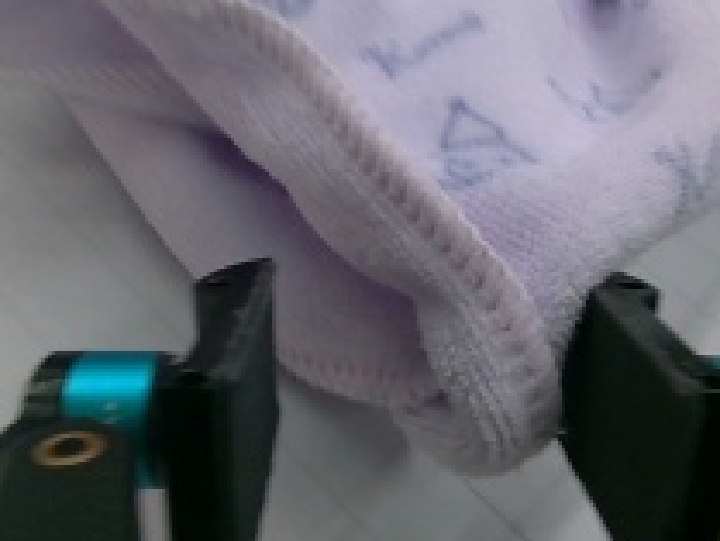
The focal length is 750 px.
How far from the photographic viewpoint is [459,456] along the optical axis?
96mm

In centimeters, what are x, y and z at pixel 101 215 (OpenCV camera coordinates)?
(-5.3, -1.1, 15.3)

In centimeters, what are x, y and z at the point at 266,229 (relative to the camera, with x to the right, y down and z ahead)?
(-1.5, -0.6, 11.6)

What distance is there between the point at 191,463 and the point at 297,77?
43 millimetres

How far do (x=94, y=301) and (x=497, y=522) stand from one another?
0.274 ft

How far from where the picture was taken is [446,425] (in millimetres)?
95

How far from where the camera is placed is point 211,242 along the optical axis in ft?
0.405

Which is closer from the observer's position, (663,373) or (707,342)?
(663,373)

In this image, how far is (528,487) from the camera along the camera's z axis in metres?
0.136

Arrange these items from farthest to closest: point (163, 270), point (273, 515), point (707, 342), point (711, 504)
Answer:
point (707, 342), point (163, 270), point (273, 515), point (711, 504)

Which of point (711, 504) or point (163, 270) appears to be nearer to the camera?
point (711, 504)

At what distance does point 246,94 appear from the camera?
8.7 centimetres

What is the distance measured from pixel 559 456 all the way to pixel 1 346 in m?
0.103

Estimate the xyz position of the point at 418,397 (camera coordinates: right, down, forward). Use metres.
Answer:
(0.008, 0.017, 0.097)

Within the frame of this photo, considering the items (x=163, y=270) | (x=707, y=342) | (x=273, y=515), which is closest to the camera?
(x=273, y=515)

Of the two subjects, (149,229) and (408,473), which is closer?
(408,473)

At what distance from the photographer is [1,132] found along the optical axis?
0.161 meters

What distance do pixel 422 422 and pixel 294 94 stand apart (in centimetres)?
4.5

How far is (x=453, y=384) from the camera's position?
9.0 centimetres

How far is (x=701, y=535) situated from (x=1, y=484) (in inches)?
2.52

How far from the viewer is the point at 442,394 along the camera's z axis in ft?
0.310

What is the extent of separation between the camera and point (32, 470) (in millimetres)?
64
